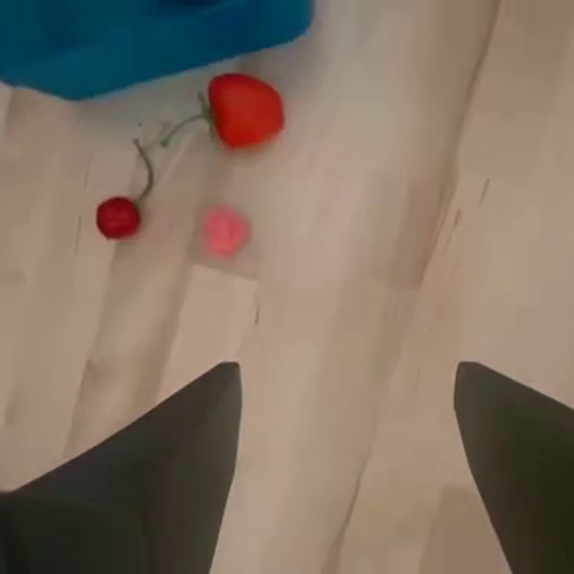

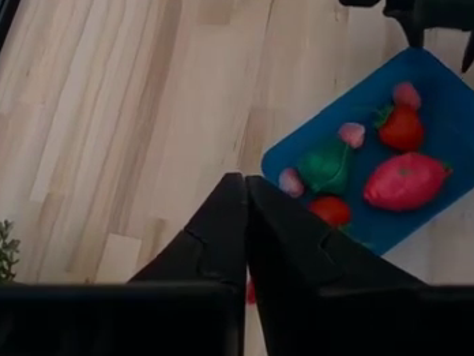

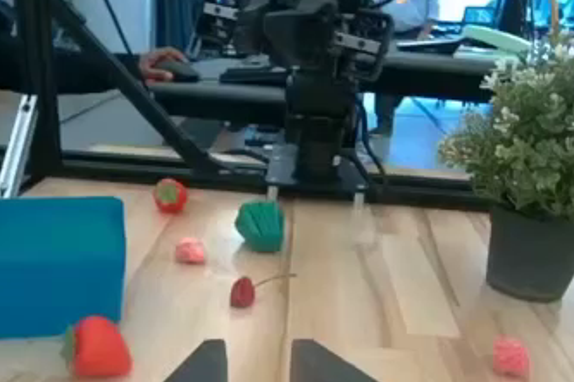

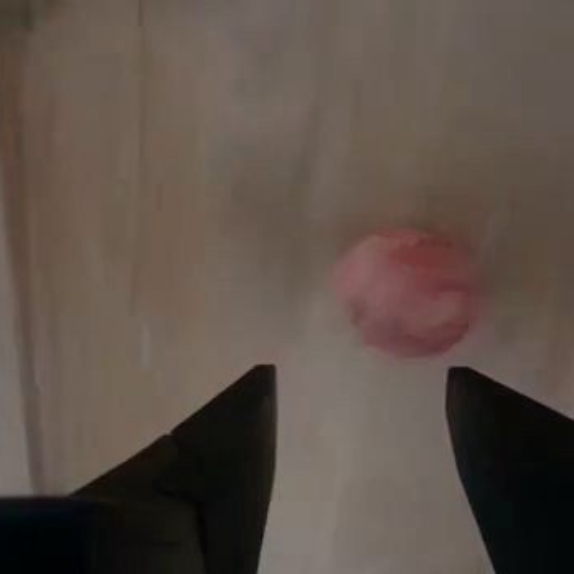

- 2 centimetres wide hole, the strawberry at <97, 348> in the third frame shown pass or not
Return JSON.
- {"answer": false}
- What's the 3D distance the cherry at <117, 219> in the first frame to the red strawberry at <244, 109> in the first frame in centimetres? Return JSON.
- {"answer_cm": 10.0}
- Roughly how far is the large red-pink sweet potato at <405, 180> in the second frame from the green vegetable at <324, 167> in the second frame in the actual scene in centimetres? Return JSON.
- {"answer_cm": 6.9}
